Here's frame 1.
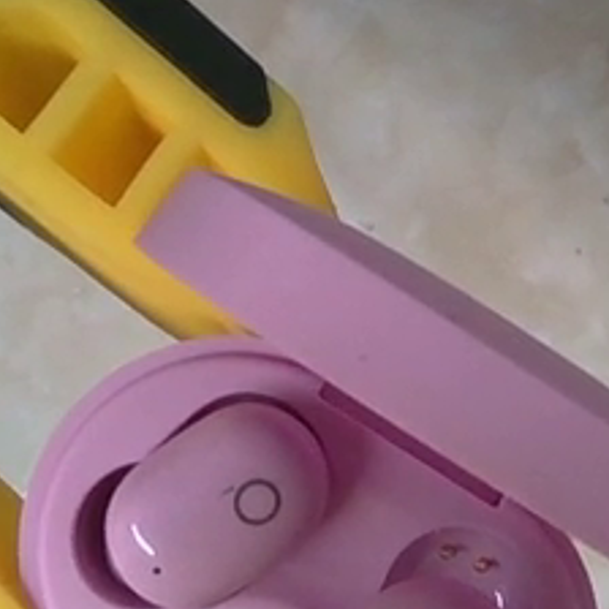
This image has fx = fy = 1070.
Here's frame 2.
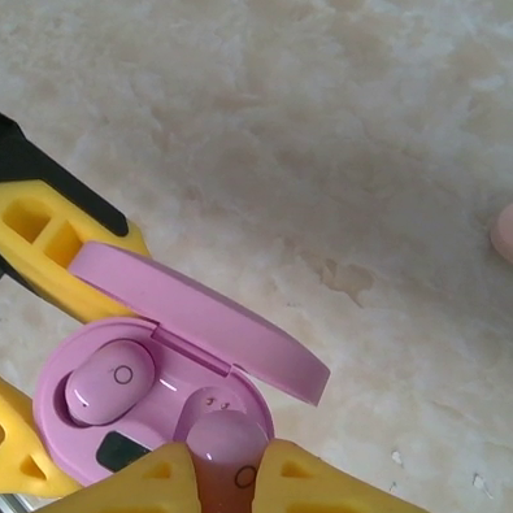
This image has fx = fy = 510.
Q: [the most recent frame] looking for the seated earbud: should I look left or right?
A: Left.
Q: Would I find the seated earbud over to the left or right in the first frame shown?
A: Left.
